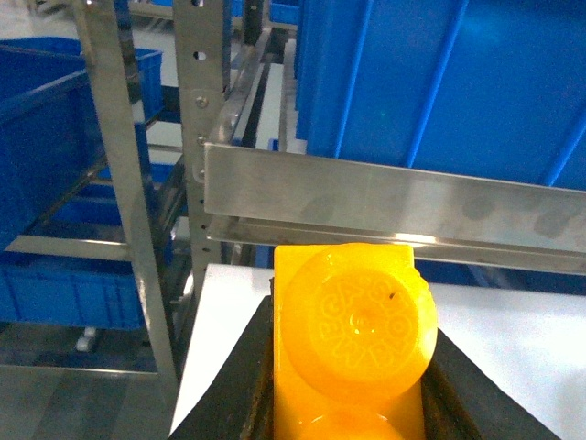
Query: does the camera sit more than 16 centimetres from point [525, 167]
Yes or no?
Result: Yes.
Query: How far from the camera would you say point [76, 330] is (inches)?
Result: 35.4 inches, roughly.
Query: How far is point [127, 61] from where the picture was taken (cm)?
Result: 38.8 centimetres or so.
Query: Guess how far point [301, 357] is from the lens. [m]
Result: Approximately 0.068 metres.
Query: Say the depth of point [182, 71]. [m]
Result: Looks like 0.395 metres.
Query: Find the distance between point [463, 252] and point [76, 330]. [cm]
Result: 91.5 centimetres or so.
